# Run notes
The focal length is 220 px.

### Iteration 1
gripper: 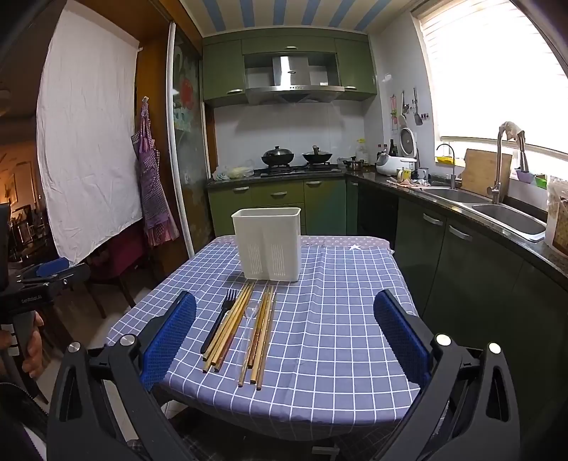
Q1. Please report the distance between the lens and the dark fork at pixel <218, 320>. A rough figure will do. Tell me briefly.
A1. 38cm or so.

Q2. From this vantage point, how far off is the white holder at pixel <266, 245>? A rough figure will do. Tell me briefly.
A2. Roughly 47cm from the viewpoint.

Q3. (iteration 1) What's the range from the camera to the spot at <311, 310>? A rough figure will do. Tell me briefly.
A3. It's 39cm away.

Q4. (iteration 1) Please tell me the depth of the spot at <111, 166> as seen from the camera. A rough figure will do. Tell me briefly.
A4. Depth: 95cm.


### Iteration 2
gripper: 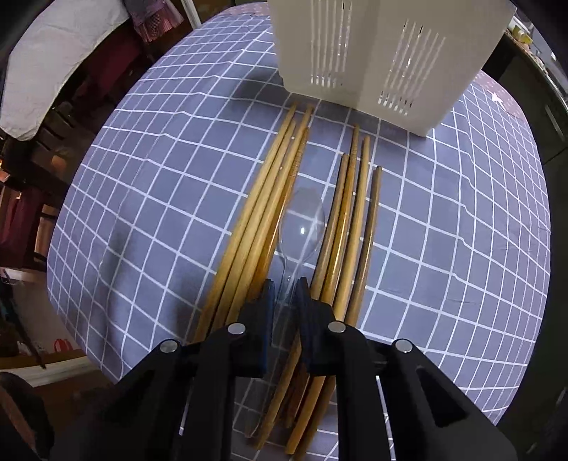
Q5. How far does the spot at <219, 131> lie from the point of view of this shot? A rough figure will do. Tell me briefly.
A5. It's 16cm away.

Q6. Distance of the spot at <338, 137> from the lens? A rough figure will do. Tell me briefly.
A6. The camera is 15cm from the spot at <338, 137>.


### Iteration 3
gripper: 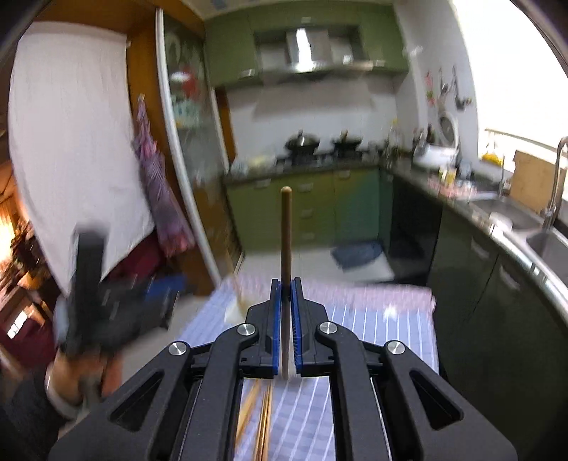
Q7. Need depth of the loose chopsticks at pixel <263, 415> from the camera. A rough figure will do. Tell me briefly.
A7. About 29cm from the camera.

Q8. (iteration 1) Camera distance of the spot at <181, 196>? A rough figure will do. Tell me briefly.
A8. It's 134cm away.

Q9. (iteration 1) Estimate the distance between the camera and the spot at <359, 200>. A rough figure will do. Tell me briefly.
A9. The camera is 167cm from the spot at <359, 200>.


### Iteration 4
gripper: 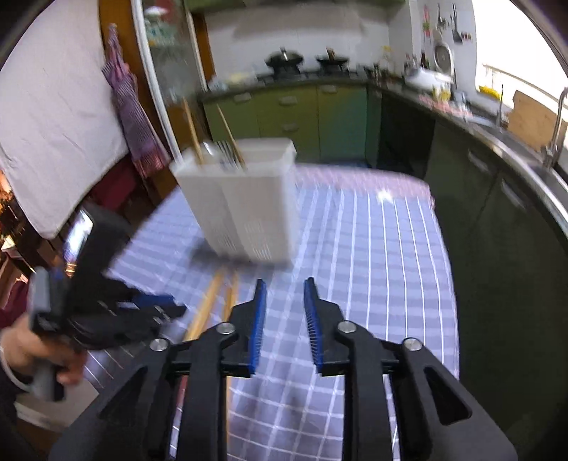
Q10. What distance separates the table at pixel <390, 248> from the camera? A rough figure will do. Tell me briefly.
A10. It's about 31cm away.


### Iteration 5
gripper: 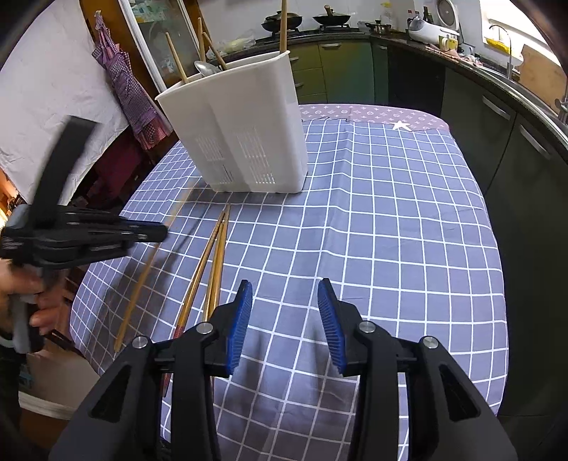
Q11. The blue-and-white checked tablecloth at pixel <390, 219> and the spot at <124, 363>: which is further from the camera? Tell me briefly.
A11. It would be the blue-and-white checked tablecloth at pixel <390, 219>.

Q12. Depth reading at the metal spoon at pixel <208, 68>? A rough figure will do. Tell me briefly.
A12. 17cm, roughly.

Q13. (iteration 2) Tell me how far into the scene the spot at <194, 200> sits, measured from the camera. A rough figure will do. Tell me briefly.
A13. The camera is 15cm from the spot at <194, 200>.

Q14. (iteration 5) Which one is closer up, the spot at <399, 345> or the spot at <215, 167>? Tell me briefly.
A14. The spot at <399, 345>, it seems.


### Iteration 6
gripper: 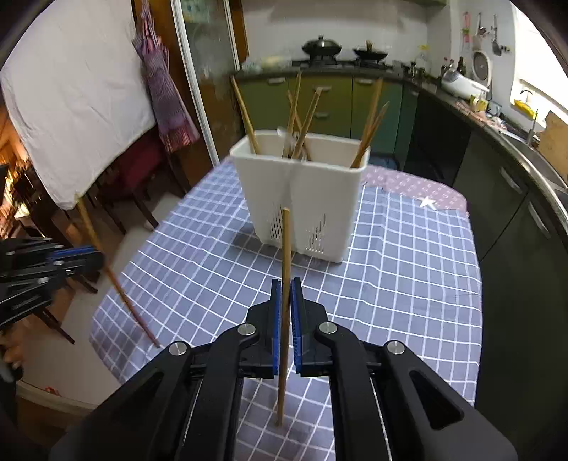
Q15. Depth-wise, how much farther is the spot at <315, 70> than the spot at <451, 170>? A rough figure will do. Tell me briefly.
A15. Estimated 41cm.

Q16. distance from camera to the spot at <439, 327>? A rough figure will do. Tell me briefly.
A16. About 21cm.

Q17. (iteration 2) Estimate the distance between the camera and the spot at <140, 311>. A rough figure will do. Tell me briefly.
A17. Estimated at 13cm.

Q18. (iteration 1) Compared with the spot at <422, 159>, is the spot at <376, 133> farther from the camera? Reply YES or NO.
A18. YES

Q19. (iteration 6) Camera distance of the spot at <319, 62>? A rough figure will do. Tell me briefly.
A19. Close to 133cm.

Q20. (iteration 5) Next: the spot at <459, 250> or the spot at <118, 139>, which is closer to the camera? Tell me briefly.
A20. That would be the spot at <459, 250>.

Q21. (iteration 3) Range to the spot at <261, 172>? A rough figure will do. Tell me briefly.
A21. The depth is 173cm.

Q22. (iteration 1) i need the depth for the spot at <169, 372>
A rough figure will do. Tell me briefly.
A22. 26cm, roughly.

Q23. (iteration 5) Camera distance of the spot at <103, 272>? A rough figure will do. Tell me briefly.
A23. It's about 27cm away.

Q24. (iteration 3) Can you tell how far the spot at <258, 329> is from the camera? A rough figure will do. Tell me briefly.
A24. The spot at <258, 329> sits about 9cm away.

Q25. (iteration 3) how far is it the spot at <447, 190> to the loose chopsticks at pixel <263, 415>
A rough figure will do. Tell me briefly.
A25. My estimate is 114cm.

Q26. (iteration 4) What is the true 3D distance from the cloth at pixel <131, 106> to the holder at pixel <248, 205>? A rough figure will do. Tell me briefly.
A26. Straight line: 118cm.

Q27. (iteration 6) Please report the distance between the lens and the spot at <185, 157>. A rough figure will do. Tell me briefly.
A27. 133cm, roughly.

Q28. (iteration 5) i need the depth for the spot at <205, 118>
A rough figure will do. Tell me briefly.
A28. Close to 19cm.

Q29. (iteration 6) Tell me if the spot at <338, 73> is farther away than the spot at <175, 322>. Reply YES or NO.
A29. YES

